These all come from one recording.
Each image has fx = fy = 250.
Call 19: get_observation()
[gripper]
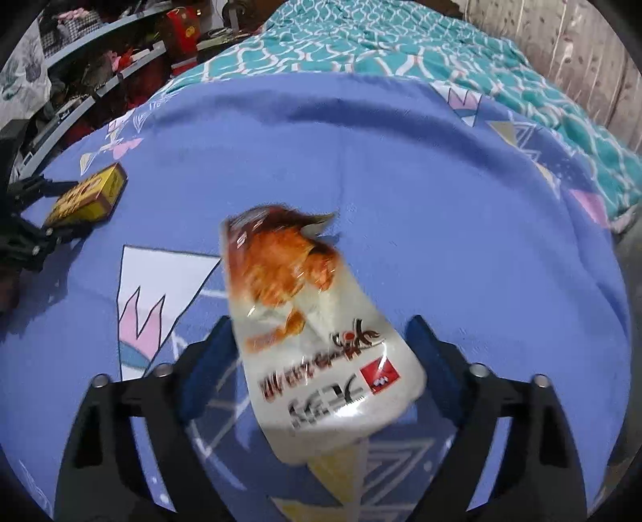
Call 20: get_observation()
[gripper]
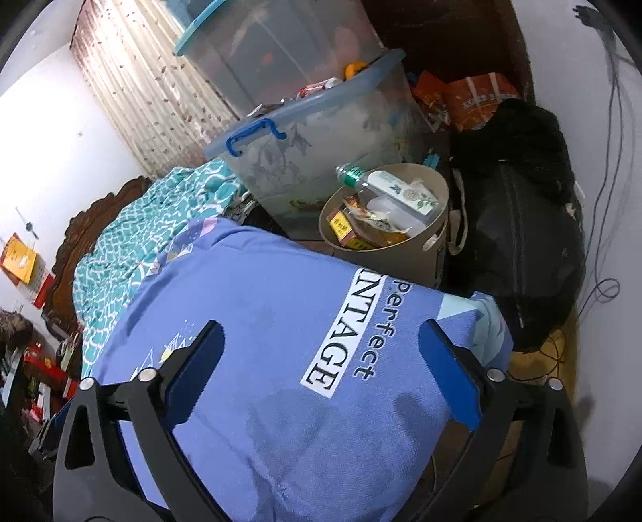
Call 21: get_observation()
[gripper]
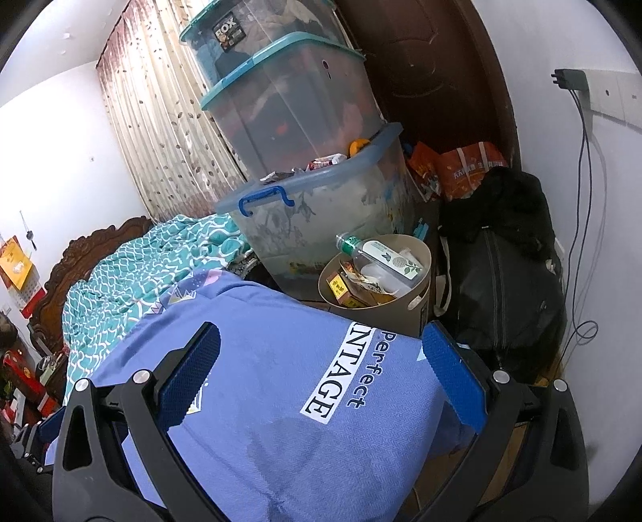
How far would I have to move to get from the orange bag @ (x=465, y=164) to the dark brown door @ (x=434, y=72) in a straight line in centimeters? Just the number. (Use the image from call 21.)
51.4
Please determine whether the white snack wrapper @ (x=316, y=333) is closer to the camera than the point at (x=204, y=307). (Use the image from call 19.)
Yes.
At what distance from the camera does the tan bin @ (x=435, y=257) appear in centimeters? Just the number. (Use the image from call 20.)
35.0
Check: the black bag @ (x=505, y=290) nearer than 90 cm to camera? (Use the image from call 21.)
Yes.
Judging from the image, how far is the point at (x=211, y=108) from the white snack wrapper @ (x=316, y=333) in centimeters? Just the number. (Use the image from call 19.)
28.5
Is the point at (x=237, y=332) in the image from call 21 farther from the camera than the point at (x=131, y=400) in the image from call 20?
Yes.
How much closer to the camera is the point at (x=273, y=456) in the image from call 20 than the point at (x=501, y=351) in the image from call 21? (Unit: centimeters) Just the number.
25.4
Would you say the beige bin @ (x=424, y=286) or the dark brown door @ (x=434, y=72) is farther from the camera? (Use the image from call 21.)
dark brown door
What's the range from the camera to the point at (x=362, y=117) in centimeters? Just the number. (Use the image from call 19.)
20.6
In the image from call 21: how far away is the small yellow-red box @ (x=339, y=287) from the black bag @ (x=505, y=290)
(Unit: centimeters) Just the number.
45.1
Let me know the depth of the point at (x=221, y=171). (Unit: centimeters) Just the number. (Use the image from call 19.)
18.2
